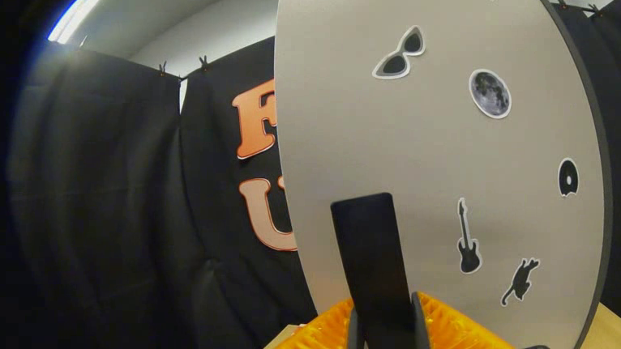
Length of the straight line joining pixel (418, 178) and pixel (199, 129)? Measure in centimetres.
110.9 centimetres
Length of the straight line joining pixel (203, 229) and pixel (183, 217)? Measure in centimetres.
11.0 centimetres
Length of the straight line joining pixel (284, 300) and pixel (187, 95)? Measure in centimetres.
110.4 centimetres
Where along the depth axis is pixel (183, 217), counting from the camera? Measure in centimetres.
103.7 centimetres
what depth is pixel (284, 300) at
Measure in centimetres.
88.3 centimetres
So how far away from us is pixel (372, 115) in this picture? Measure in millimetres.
148 millimetres
